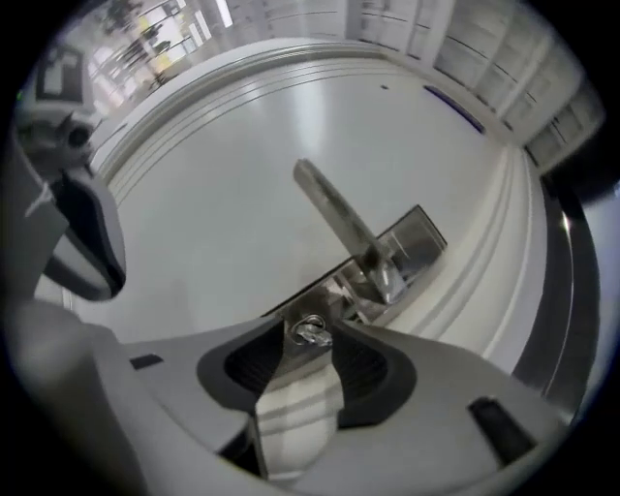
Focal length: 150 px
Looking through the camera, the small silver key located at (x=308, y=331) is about 130 mm away.
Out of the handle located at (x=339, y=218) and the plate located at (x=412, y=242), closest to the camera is the handle.
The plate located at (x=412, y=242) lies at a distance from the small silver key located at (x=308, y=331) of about 154 mm.
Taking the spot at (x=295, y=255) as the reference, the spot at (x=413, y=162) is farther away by 31 mm.
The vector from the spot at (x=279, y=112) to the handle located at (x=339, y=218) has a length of 294 mm.
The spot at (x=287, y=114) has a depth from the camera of 229 mm.
